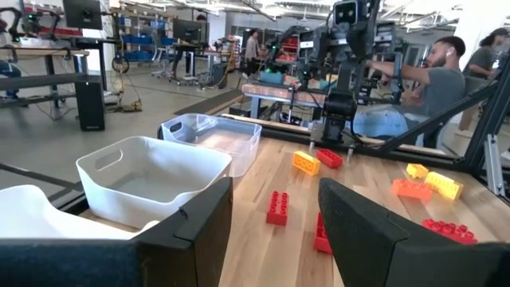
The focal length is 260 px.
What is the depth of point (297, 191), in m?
0.497
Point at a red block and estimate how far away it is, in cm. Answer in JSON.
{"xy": [279, 202], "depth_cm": 42.2}
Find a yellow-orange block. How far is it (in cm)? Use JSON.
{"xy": [305, 162], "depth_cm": 58.8}
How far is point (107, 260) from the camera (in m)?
0.035
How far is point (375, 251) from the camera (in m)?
0.068
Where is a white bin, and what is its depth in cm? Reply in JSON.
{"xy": [144, 174], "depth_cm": 47.5}
